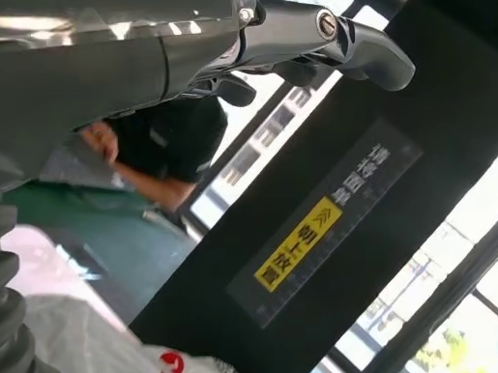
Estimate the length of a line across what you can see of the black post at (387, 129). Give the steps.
Physical size ≈ 13.8 cm
Edge pixels: (337, 86), (462, 193)
Size in pixels = √((462 - 337)² + (193 - 86)²) = 165 px
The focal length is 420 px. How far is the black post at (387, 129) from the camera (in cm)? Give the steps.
Distance = focal length × physical size / size in pixels = 420 × 13.8 / 165 = 35.1 cm
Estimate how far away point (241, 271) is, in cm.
34.6
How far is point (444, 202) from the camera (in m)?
0.34
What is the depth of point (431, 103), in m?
0.35
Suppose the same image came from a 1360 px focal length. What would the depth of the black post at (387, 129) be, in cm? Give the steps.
Distance = focal length × physical size / size in pixels = 1360 × 13.8 / 165 = 113.7 cm
